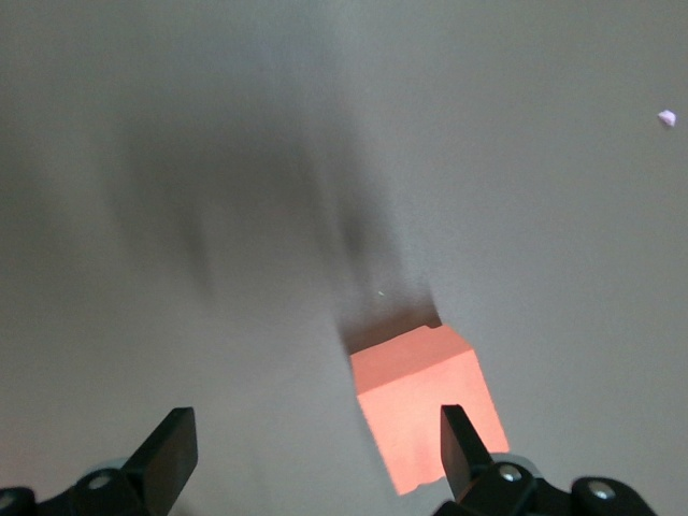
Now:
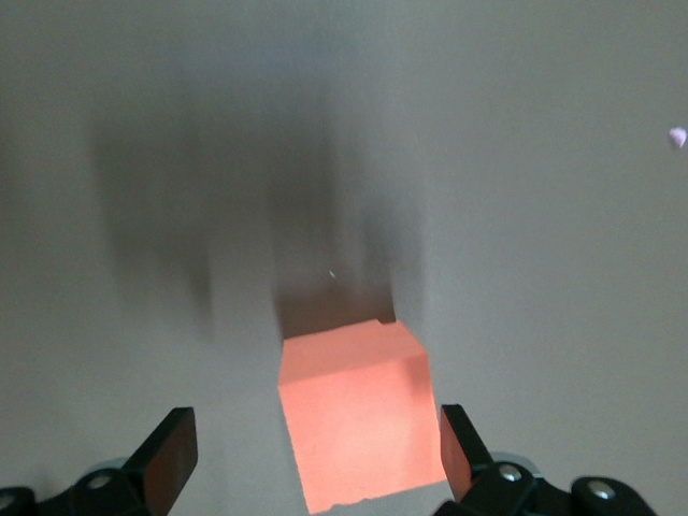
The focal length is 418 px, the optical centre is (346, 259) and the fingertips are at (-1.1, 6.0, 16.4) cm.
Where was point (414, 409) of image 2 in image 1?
[472, 400]
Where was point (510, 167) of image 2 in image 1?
[518, 174]
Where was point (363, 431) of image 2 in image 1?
[433, 422]
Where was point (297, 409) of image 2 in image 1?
[375, 411]
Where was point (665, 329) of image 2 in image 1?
out of view
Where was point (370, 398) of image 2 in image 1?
[434, 395]
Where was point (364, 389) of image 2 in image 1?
[428, 388]
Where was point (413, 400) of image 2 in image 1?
[470, 393]
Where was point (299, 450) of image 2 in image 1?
[382, 445]
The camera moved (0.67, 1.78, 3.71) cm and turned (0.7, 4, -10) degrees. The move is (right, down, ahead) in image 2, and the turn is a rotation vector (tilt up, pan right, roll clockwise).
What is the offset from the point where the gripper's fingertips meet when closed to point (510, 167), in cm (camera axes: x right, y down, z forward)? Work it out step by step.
Match in image 1: (518, 174)
Lens distortion: small
Corrected for the turn = (518, 174) rotated by (-0.7, -4, 10) degrees = (496, 209)
Disparity in y = 209 - 167 = 42 px
Pixels from centre = 209 - 259 = -50 px
Depth = (focal length × move down - pixels from centre × move ahead) / disparity = (418 × 1.78 - (-50) × 3.71) / 42 = (744.04 - (-185.5)) / 42 = 929.54 / 42 = 22.1 cm
Right of the camera = (x - centre x) × depth / focal length = (510 - 346) × 22.1 / 418 = 8.7 cm
Down from the camera = (y - centre y) × depth / focal length = (167 - 259) × 22.1 / 418 = -4.9 cm
Offset = (right, down, depth) - fingertips = (8.7, -4.9, 22.1) - (-1.1, 6.0, 16.4) = (9.8, -10.9, 5.7) cm
If I closed now, would that point be between the fingertips? no
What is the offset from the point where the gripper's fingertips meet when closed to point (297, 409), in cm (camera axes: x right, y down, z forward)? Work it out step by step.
Match in image 1: (375, 411)
Lens distortion: small
Corrected for the turn = (375, 411) rotated by (-0.7, -4, 10) degrees = (319, 417)
Disparity in x = 319 - 297 = 22 px
Pixels from centre = 319 - 346 = -27 px
Depth = (focal length × move right - pixels from centre × move ahead) / disparity = (418 × 0.67 - (-27) × 3.71) / 22 = (280.06 - (-100.17)) / 22 = 380.23 / 22 = 17.3 cm
Right of the camera = (x - centre x) × depth / focal length = (297 - 346) × 17.3 / 418 = -2.0 cm
Down from the camera = (y - centre y) × depth / focal length = (409 - 259) × 17.3 / 418 = 6.2 cm
Offset = (right, down, depth) - fingertips = (-2.0, 6.2, 17.3) - (-1.1, 6.0, 16.4) = (-0.9, 0.2, 0.9) cm
If I closed now, would that point be between the fingertips? maybe
